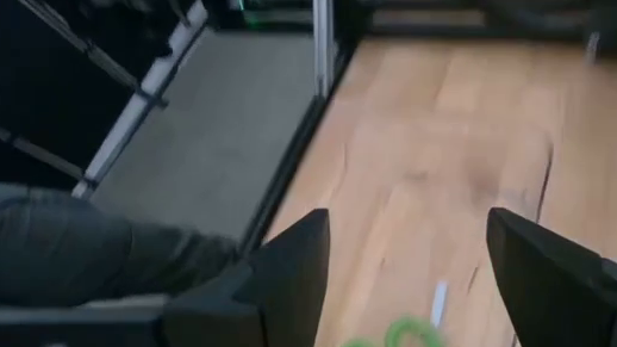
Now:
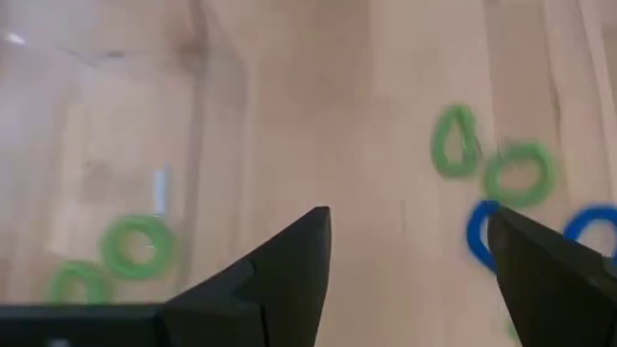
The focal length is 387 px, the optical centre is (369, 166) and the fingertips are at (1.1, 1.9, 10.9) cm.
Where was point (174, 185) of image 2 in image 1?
[453, 302]
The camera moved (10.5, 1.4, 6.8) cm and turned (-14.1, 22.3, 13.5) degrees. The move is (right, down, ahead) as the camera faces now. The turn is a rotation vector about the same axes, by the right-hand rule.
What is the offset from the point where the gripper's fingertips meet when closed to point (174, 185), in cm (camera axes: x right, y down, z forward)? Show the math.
Same point in image 1: (453, 302)
Lens distortion: small
Corrected for the turn = (453, 302) rotated by (14.1, -22.3, -13.5) degrees = (317, 196)
Parallax in x = 317 - 174 = 143 px
Pixels from centre = 317 - 369 = -52 px
Depth = (focal length * move right - pixels from centre * move ahead) / parallax = (387 * 10.5 - (-52) * 6.8) / 143 = (4063.5 - (-353.6)) / 143 = 4417.1 / 143 = 30.9 cm
Right of the camera ≈ -15.8 cm
Down from the camera ≈ 1.6 cm
From the fingertips = (right, down, depth) - fingertips = (-15.8, 1.6, 30.9) - (1.1, 1.9, 10.9) = (-16.9, -0.3, 20.0) cm
Between the fingers? no
